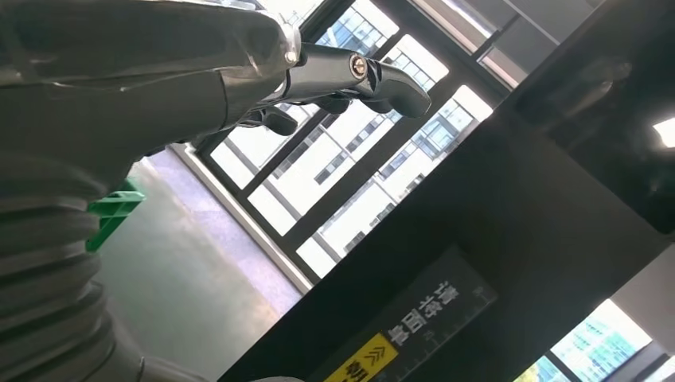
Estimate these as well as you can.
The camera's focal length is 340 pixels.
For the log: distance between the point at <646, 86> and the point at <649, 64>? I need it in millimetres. Best guess: 14 mm.
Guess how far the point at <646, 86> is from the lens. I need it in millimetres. 224 mm.
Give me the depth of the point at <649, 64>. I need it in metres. It's about 0.224 m away.
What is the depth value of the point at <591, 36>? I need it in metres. The depth is 0.231 m.
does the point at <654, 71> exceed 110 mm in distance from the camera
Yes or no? Yes
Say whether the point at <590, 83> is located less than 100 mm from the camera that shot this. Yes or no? No
